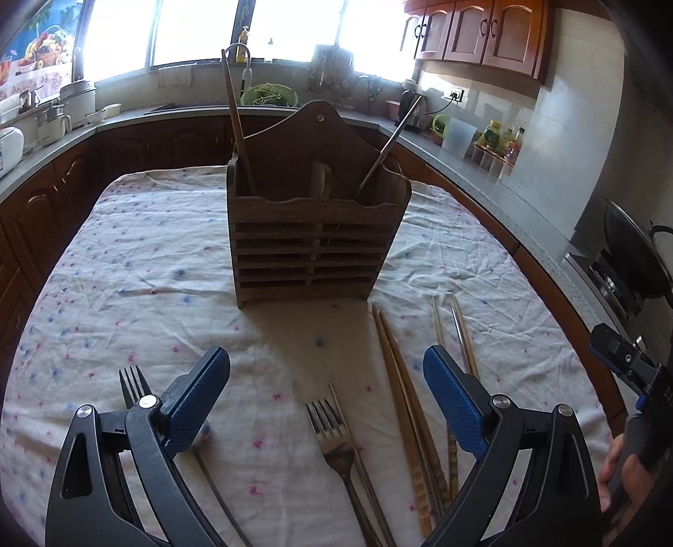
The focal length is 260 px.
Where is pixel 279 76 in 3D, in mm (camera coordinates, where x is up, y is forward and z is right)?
(1234, 1239, -270)

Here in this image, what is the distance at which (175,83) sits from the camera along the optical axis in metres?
1.075

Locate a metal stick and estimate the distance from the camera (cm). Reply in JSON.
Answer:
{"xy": [387, 150], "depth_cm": 22.8}

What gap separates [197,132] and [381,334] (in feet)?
3.847

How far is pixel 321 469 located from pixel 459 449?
0.403 ft

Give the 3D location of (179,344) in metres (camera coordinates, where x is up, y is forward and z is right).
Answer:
(-0.061, 0.201, -0.128)

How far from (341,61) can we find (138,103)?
1307 millimetres

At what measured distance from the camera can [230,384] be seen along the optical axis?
186mm

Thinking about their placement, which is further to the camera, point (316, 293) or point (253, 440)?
point (316, 293)

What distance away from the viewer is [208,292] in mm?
251

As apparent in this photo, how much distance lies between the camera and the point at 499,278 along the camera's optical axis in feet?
1.204

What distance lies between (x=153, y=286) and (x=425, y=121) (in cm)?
148.6

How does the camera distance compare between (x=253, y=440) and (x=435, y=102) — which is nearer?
(x=253, y=440)

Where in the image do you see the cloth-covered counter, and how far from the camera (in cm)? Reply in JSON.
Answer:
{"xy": [147, 261], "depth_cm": 26.4}

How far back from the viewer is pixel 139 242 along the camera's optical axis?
284 millimetres

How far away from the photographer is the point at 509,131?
848 mm

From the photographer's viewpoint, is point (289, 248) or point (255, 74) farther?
point (255, 74)

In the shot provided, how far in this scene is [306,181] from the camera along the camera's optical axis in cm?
22.9

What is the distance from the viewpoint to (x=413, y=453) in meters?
0.164

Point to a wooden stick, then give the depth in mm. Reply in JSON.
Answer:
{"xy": [237, 122], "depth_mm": 181}
